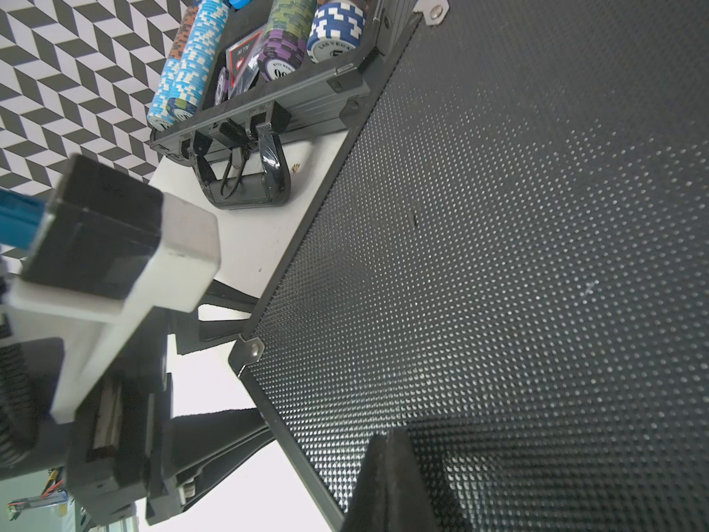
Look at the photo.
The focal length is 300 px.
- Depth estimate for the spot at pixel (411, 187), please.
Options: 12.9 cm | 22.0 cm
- 12.9 cm
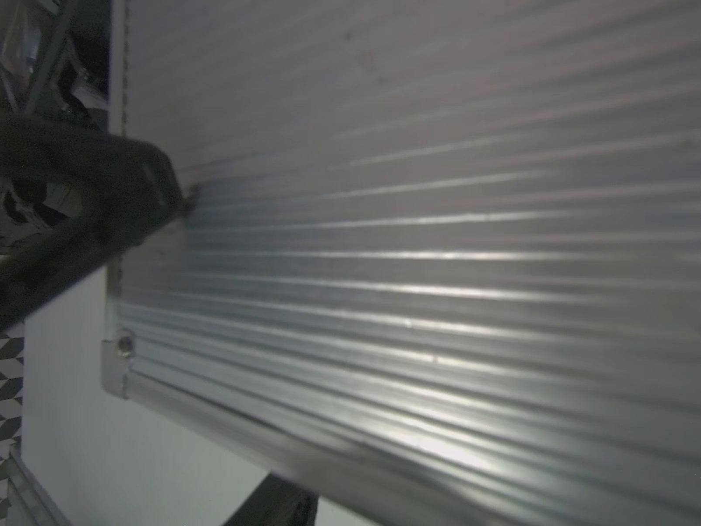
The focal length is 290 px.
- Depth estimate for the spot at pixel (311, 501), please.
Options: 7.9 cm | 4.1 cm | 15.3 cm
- 7.9 cm
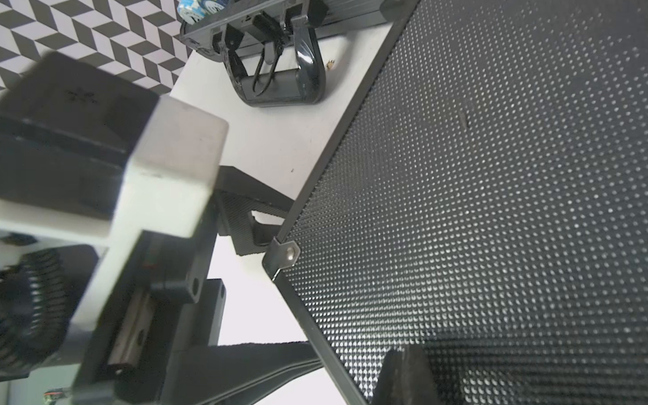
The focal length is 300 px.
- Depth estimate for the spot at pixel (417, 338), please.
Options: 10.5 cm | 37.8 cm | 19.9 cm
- 10.5 cm
